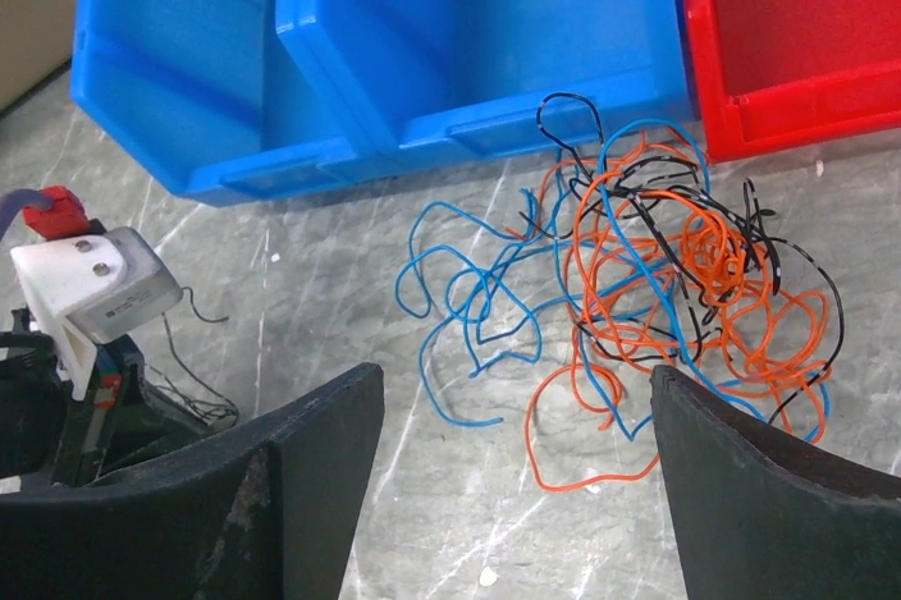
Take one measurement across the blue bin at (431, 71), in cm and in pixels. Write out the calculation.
True span ≈ 16.7 cm
Edges: (311, 85), (686, 85)
Apparent span = 686 - 311 = 375 px
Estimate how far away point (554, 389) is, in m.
0.292
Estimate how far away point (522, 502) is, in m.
0.293
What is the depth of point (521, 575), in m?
0.289
